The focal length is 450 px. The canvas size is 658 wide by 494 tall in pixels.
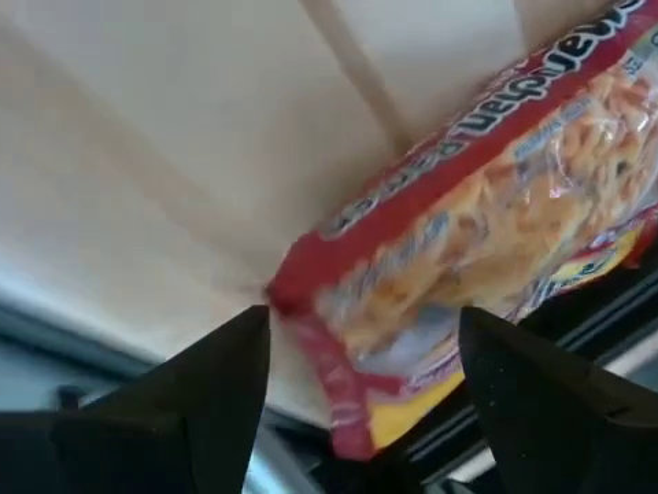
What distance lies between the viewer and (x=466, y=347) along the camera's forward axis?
0.101 meters

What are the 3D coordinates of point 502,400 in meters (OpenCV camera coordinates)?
(0.033, 0.029, 0.085)

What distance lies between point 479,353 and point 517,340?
0.039 ft

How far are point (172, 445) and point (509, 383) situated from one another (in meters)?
0.059

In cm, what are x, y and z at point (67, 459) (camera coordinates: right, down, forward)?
(-2.1, 1.7, 3.5)

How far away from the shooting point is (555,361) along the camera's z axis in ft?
0.247

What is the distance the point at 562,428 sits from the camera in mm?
67

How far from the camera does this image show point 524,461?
0.078 metres

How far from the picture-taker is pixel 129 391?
64 millimetres

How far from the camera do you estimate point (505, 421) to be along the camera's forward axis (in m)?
0.084

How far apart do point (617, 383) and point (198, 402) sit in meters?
0.063

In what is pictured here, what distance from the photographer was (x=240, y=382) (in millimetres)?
79

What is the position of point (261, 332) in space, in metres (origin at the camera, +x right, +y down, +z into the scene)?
(-0.014, 0.018, 0.093)

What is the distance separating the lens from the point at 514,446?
0.080 meters

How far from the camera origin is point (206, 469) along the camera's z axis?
0.065m
